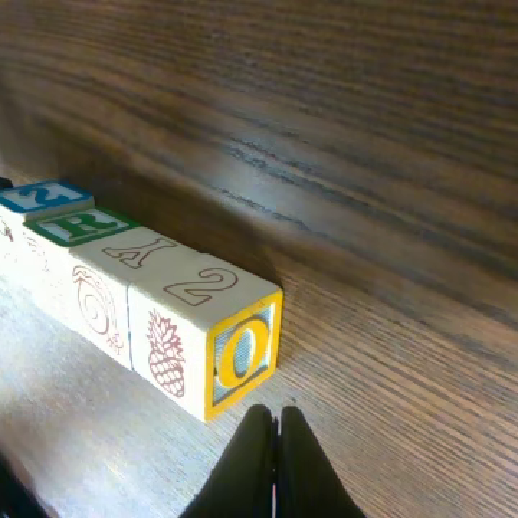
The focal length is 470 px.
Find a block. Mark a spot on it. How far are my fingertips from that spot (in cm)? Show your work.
Where the fingertips would meet: pixel (271, 428), depth ≈ 9.5 cm
Block: pixel (205, 307), depth ≈ 11.8 cm
Forward = object depth − fingertip depth = 11.8 − 9.5 = 2.3 cm
Right of the fingertips ≈ -1.7 cm
Down from the fingertips ≈ -2.2 cm
Distance = √(forward² + right² + down²) = √(2.3² + (-1.7)² + (-2.2)²) = 3.6 cm
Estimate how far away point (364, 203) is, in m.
0.107
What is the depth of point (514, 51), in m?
0.080
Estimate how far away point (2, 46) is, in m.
0.194
